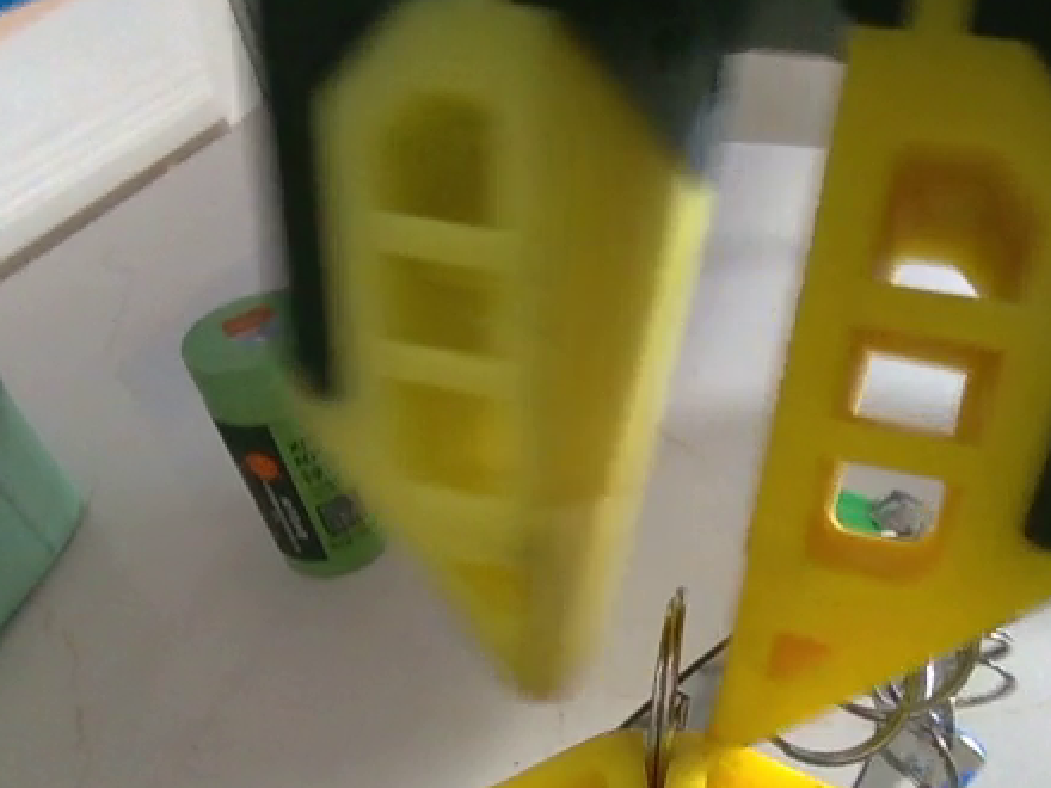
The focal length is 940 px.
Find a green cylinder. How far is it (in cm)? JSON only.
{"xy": [230, 352], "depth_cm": 32.4}
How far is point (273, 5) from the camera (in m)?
0.071
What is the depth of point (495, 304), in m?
0.078
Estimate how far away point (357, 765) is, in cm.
31.9
